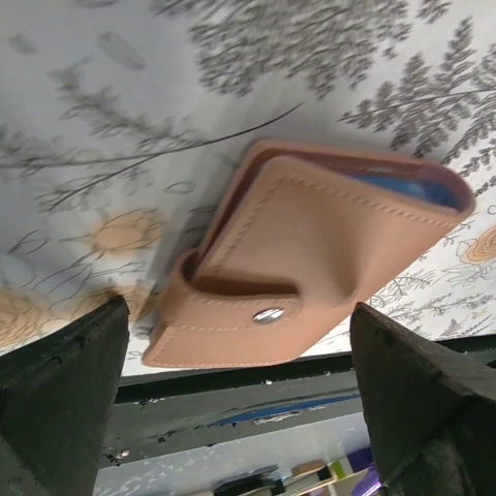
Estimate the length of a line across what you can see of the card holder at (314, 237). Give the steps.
Real span ≈ 10.5 cm
Edges: (143, 362), (391, 155)
Apparent span = √((391 − 143)² + (362 − 155)²) = 323 px
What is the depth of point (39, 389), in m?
0.084
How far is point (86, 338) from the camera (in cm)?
10.9
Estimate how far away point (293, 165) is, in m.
0.099
